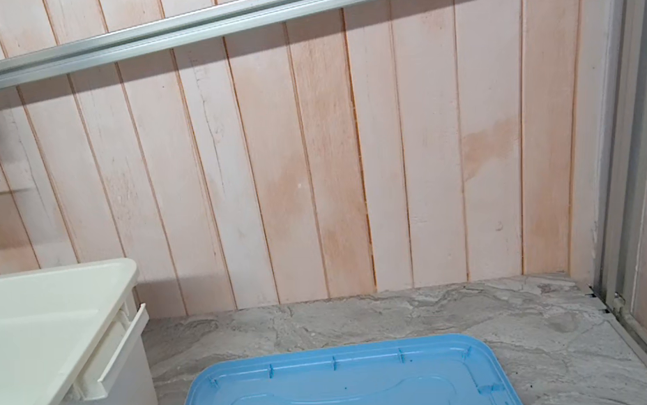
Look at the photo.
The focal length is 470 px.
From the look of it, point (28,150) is 59.3 cm from the camera.
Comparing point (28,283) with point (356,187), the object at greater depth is point (356,187).
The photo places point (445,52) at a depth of 55.9 cm.
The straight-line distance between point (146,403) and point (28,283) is 18.5 cm.
